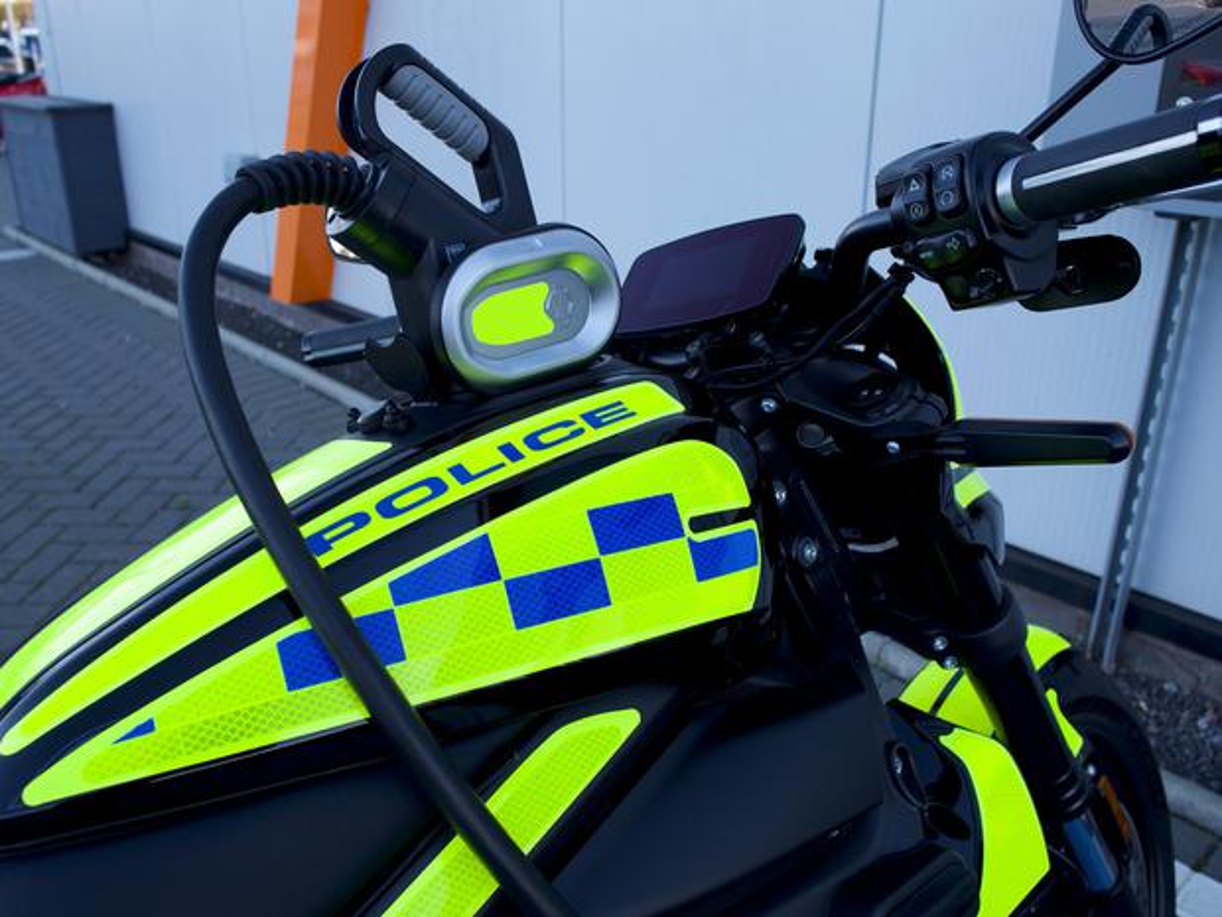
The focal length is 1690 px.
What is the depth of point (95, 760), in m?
0.84
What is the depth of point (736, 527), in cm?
96.2
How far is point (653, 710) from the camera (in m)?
0.94
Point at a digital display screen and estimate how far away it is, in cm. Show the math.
Location: (708, 275)
Opposite edges: (619, 312), (805, 229)
Apparent span = sqrt((805 - 619)**2 + (312 - 229)**2) = 204 px
Real span ~ 13.0 cm
Distance from the camera = focal length * real span / apparent span = 1690 * 13.0 / 204 = 107.7 cm
